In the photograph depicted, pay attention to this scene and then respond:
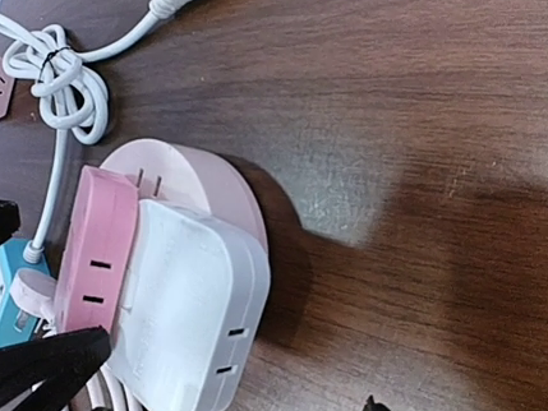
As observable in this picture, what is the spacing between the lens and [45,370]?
10.7cm

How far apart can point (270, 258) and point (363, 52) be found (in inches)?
3.23

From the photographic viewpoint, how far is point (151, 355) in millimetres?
126

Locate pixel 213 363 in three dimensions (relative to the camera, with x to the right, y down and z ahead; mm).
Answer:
(-16, 43, 112)

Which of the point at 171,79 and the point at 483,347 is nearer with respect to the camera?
the point at 483,347

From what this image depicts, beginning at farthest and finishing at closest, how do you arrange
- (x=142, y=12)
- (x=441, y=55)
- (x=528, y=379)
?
(x=142, y=12), (x=441, y=55), (x=528, y=379)

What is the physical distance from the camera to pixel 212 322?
0.111m

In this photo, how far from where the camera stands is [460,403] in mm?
113

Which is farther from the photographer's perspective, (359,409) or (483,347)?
(359,409)

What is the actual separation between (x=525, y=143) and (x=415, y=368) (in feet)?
0.243

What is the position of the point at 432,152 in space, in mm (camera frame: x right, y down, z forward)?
(49, -16, 128)

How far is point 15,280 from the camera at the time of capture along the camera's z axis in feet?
0.750

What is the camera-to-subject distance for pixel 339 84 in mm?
150

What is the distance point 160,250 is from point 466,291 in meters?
0.092

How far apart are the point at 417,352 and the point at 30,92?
373mm

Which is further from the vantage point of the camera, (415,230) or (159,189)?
(159,189)

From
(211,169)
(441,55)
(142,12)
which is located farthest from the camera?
(142,12)

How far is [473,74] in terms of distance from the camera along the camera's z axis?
0.121m

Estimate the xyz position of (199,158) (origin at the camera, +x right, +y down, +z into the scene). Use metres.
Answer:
(-0.028, -0.018, 0.161)

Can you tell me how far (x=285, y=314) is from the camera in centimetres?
15.4

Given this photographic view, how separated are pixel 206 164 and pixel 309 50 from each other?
0.195 ft

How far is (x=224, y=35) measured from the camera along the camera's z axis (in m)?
0.189

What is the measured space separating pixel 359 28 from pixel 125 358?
0.142 metres
